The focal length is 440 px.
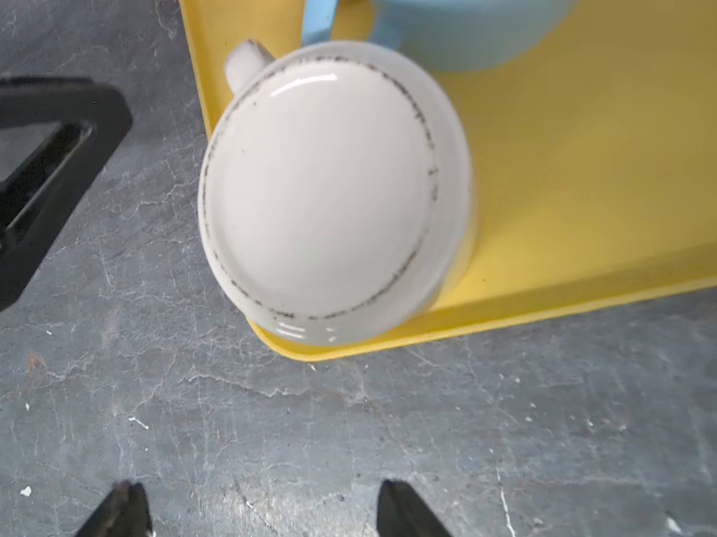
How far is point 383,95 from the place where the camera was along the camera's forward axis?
4.54 inches

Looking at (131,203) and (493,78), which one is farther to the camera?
(131,203)

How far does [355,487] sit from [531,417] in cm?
7.9

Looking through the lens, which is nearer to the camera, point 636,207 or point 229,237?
point 229,237

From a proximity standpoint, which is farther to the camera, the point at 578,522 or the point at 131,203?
the point at 131,203

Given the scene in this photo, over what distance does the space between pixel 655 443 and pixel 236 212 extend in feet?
0.528

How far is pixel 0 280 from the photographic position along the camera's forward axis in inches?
4.70

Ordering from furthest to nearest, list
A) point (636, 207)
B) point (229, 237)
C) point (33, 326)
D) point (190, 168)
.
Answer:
point (33, 326)
point (190, 168)
point (636, 207)
point (229, 237)

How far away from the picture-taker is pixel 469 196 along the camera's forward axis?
0.117 metres

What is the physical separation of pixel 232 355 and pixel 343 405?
0.202 ft

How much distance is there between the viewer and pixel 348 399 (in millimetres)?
206

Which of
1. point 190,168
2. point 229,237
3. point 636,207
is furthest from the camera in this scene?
point 190,168

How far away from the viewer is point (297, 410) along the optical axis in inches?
8.35

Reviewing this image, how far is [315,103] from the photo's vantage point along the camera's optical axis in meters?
0.120

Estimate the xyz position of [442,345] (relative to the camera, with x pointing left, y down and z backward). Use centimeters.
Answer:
(-3.2, 3.0, -19.5)

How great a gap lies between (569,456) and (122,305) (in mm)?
227

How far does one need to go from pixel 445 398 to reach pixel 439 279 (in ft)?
0.300

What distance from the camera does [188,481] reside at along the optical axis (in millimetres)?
228

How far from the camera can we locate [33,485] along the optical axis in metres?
0.261

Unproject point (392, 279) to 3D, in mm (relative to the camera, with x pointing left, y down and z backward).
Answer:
(-7, 3, -115)

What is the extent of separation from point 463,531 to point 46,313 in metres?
0.265

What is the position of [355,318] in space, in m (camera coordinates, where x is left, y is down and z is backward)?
(0.002, 0.012, -0.119)

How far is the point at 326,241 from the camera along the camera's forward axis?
11.9 cm
